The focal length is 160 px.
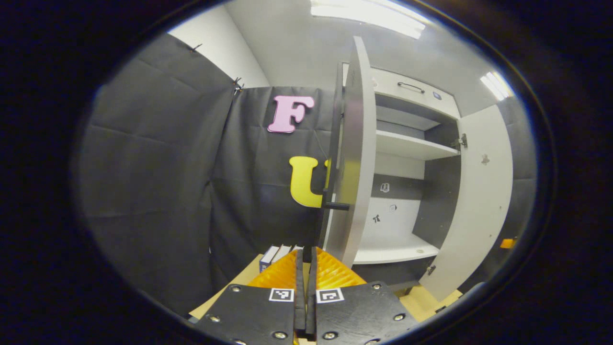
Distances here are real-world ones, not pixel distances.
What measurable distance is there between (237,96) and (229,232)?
2.891 ft

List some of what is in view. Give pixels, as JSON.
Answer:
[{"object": "shoe cabinet", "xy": [407, 143]}]

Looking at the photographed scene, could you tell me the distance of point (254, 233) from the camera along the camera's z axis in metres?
0.696

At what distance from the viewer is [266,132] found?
719 millimetres

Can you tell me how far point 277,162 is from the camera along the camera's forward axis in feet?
2.331

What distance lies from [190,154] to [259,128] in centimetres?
39.5

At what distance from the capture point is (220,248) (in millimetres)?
702

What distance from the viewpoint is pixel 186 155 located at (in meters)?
0.592

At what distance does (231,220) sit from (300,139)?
1.940ft

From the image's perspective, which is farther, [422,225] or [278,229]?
[278,229]

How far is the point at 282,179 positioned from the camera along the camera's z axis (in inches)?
27.72

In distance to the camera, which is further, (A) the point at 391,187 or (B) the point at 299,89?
(B) the point at 299,89

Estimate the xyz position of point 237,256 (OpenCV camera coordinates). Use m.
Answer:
(-0.388, 0.531, 0.702)

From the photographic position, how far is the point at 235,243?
704 millimetres

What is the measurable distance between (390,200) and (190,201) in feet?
2.955

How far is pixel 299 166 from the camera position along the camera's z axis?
68.7cm

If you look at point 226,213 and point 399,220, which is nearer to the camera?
point 399,220

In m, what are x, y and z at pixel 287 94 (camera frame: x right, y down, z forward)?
(-0.099, -0.498, 0.726)
